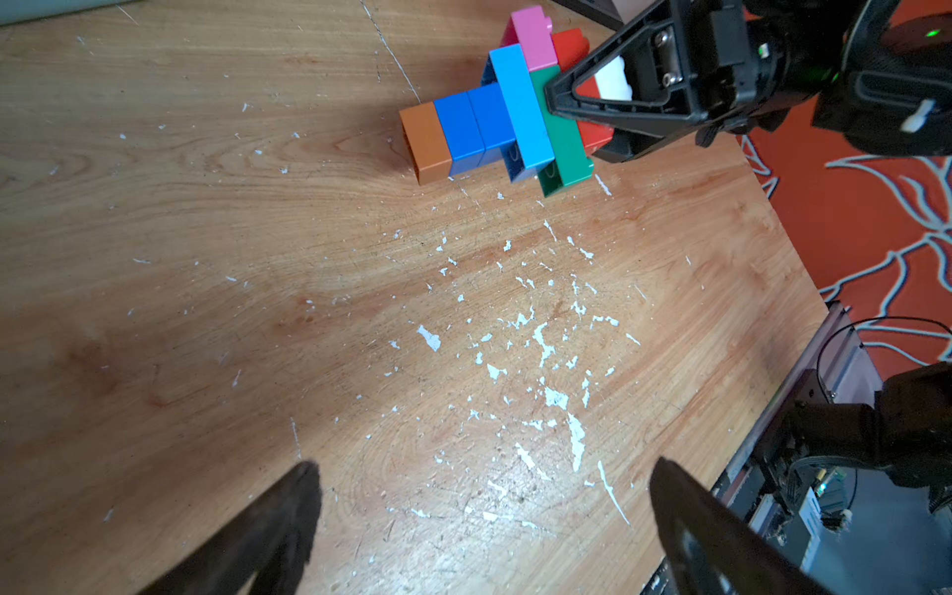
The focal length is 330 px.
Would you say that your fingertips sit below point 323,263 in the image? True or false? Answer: true
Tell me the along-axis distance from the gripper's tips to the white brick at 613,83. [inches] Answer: 7.3 in
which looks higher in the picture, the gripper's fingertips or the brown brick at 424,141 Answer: the brown brick at 424,141
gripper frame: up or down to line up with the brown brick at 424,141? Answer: up
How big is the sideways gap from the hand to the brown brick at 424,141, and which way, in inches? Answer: left by 1.3 in
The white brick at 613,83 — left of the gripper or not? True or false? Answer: false
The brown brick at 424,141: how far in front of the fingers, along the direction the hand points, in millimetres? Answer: 146 mm
